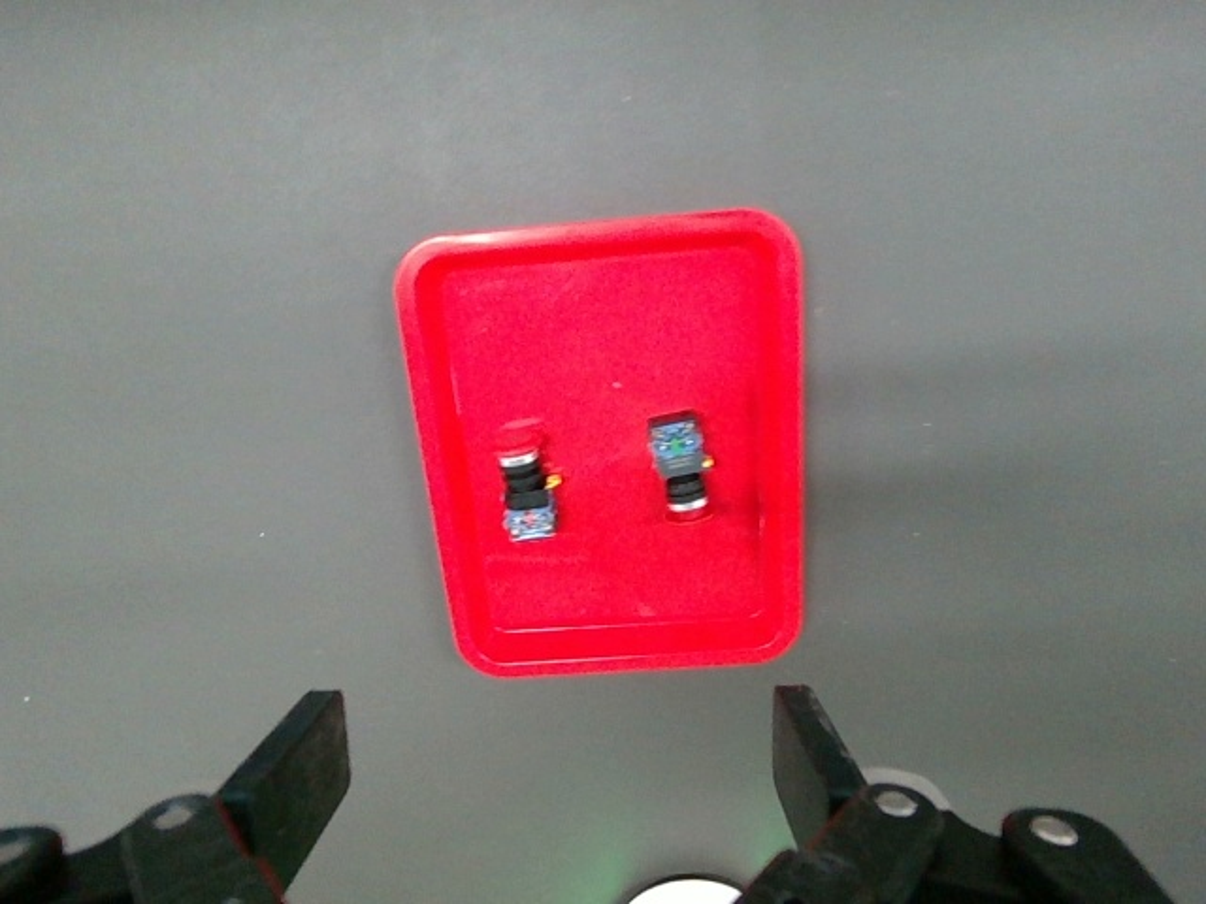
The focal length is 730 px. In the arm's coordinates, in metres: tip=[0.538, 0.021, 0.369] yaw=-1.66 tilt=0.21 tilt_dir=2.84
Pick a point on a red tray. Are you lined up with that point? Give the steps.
Red tray: at (603, 339)
Going straight down, the gripper lands at: (616, 397)
Gap right in the image ≈ -0.008 m
Gap up in the image ≈ 0.041 m
Image right, in the arm's axes = (cos(yaw), sin(yaw)) = (cos(-1.66), sin(-1.66)) = (-0.089, -0.996)
Image up, in the arm's axes = (-sin(yaw), cos(yaw)) = (0.996, -0.089)
Move = gap right * image right + gap up * image up = -0.008 * (-0.089, -0.996) + 0.041 * (0.996, -0.089) = (0.042, 0.004) m
New position = tip + move = (0.538, 0.021) + (0.042, 0.004) = (0.580, 0.025) m
Distance to move = sqrt(0.042^2 + 0.004^2) = 0.042 m
Lined up (within 0.02 m)? 0.042 >= 0.02, so no
